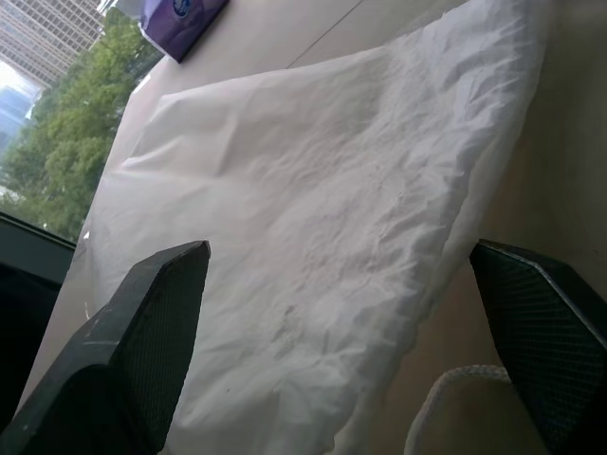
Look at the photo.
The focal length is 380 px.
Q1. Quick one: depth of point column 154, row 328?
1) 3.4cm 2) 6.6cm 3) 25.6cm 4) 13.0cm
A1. 2

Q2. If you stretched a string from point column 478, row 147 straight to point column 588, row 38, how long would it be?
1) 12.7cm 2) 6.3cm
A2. 2

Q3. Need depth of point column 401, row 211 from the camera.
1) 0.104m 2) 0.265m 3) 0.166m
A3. 1

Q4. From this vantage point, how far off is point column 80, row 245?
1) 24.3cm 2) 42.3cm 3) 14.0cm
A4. 2

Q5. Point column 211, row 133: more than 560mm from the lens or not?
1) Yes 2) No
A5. 2

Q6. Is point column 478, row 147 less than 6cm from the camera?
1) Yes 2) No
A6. 2

